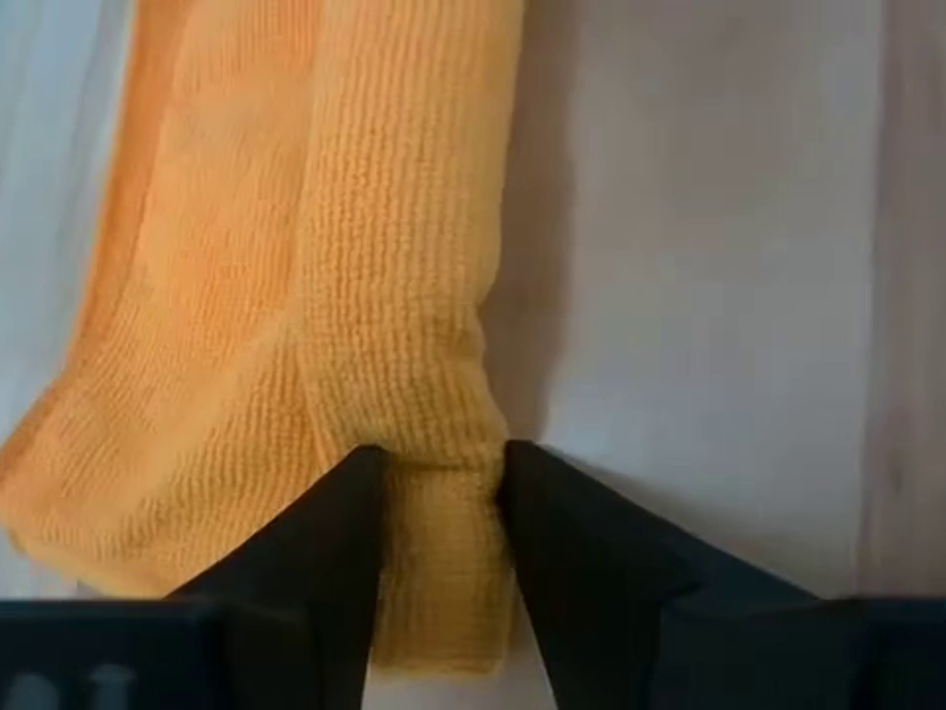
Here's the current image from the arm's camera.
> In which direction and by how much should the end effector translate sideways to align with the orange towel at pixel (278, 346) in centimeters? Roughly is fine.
Left 3 centimeters.
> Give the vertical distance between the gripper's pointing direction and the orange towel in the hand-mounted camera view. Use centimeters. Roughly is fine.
Up 2 centimeters.
